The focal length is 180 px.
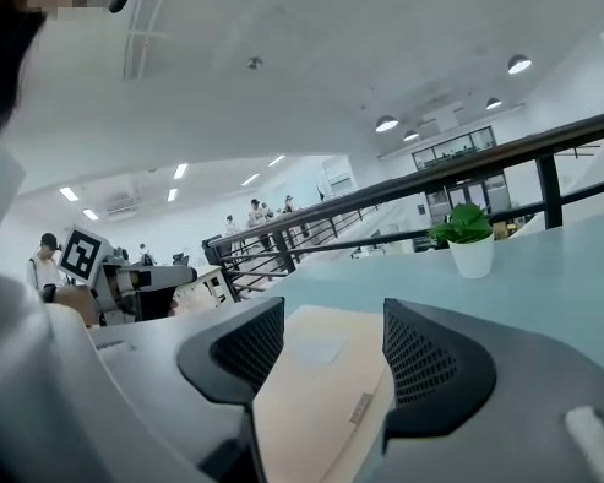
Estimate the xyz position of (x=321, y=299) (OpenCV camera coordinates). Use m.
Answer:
(0.054, 0.172, 0.541)

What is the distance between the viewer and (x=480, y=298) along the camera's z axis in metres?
0.25

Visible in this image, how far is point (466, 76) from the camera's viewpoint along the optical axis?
7.358ft

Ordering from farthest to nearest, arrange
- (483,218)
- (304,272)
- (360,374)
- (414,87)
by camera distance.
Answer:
(414,87)
(304,272)
(483,218)
(360,374)

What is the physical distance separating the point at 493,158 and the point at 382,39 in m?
3.44

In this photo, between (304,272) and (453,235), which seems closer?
(453,235)

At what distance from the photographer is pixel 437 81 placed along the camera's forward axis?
2583 millimetres

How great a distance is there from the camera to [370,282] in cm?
51.6

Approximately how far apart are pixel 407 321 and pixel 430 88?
5.53 m

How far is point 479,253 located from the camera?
0.28 m

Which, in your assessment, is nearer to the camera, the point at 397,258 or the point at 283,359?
the point at 283,359

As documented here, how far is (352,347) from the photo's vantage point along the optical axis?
0.25m

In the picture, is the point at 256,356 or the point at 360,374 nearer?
the point at 256,356

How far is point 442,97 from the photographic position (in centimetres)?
309.7

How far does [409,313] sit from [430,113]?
6.24 m

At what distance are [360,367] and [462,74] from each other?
227.27 inches

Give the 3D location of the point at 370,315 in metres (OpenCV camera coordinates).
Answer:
(0.113, 0.130, 0.298)

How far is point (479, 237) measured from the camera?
0.27 metres

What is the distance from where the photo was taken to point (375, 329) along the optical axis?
265 millimetres

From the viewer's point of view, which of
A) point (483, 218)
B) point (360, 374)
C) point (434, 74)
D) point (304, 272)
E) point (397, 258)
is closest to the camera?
point (360, 374)

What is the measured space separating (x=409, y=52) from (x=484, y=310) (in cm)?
427.8

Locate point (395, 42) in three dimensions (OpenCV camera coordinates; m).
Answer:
(1.481, -3.358, 1.771)

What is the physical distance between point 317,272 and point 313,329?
0.43 m
